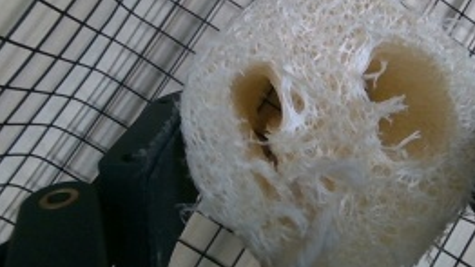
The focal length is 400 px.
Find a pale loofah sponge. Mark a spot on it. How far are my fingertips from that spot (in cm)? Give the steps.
Where the fingertips would meet: at (323, 117), depth ≈ 11.4 cm
Pale loofah sponge: at (334, 104), depth ≈ 6.4 cm
Ahead = object depth − fingertip depth = 6.4 − 11.4 = -5.0 cm
Right of the fingertips ≈ -0.2 cm
Down from the fingertips ≈ -0.5 cm
Straight-line distance = √(ahead² + right² + down²) = √((-5.0)² + (-0.2)² + (-0.5)²) = 5.0 cm
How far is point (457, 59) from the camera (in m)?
0.069
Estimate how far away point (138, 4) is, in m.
0.161
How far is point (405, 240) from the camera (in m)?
0.063
